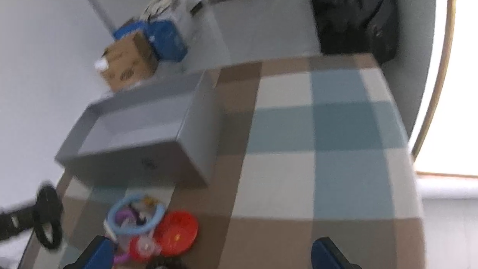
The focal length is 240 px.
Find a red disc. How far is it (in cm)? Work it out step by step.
Position in the image: (176, 231)
Endpoints: (161, 254), (190, 213)
Span in the image = √((190 - 161)² + (254 - 213)²) = 50 px
Real span ≈ 4.1 cm
Depth = focal length · real span / span in the image = 240 · 4.1 / 50 = 19.7 cm
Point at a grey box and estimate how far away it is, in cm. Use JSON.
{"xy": [153, 134], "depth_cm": 28.5}
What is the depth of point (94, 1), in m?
0.999
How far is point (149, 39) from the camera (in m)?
1.131
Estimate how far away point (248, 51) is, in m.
1.164
